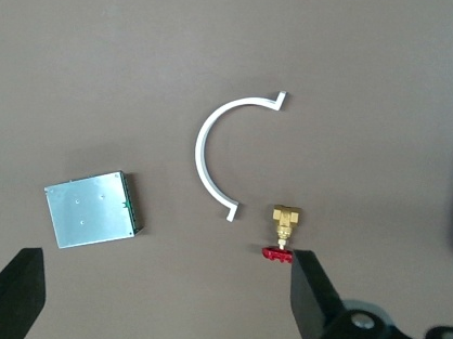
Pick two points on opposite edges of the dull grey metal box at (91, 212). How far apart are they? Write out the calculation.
Physical span: about 9.8 cm
Edge pixels: (84, 179), (99, 242)
Apparent span = sqrt((99 - 84)^2 + (242 - 179)^2) = 65 px
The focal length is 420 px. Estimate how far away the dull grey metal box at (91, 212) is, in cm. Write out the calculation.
Distance from the camera = focal length * physical span / apparent span = 420 * 9.8 / 65 = 63.3 cm
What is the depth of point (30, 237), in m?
0.703
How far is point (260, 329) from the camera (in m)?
0.619
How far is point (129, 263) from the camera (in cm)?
66.4
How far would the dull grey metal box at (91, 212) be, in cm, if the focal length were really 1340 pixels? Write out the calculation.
Distance from the camera = focal length * physical span / apparent span = 1340 * 9.8 / 65 = 202.0 cm
